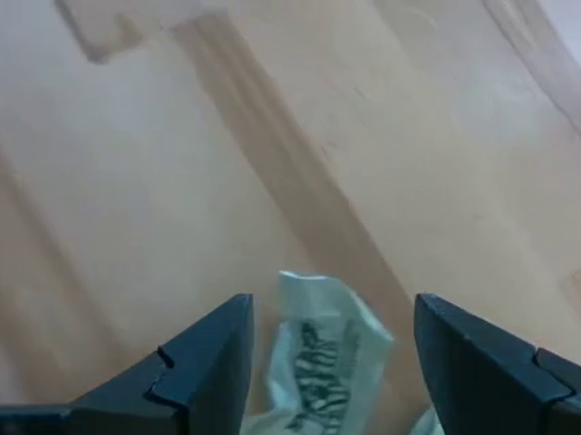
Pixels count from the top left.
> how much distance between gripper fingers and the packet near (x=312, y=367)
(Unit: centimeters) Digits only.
2
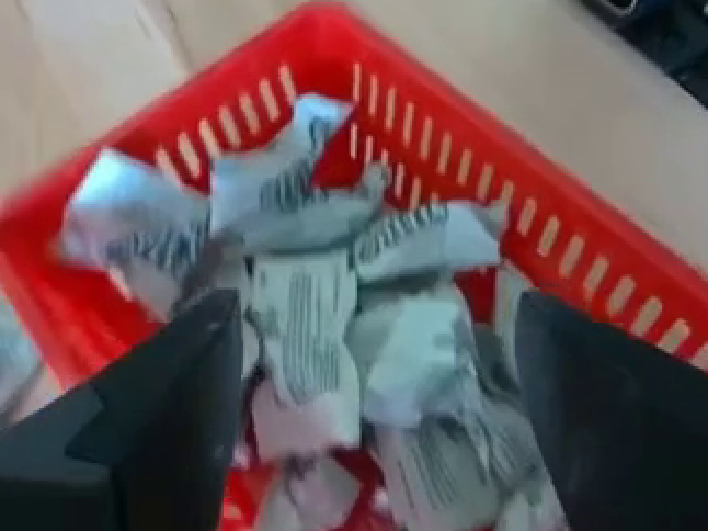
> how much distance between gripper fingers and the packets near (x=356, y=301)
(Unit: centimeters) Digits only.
8
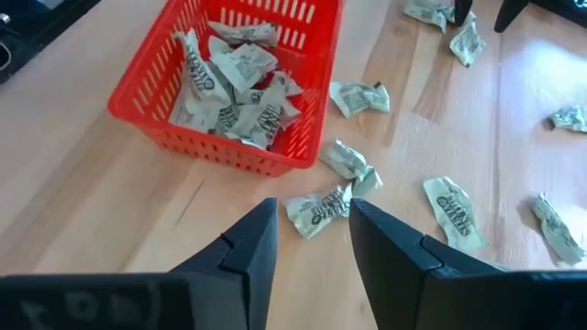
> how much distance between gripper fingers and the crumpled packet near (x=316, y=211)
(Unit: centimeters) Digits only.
10
